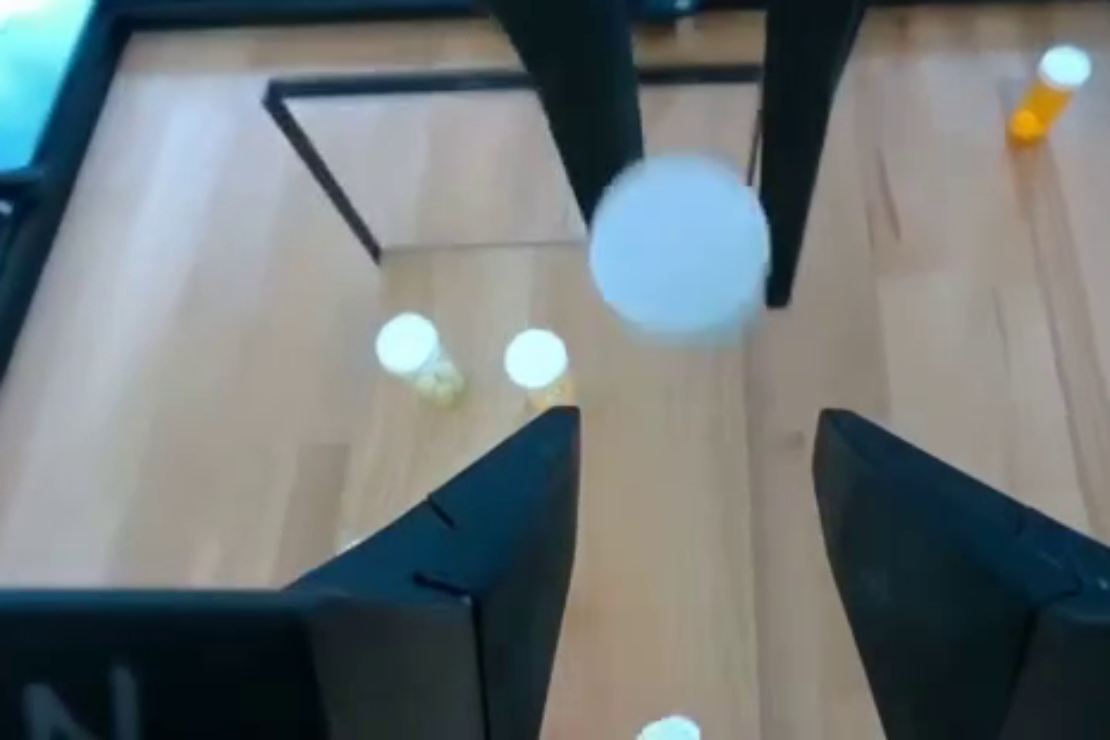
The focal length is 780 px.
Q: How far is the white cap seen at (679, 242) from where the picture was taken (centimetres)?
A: Approximately 11.7 cm.
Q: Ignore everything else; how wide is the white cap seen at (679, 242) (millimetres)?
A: Somewhere near 27 mm.
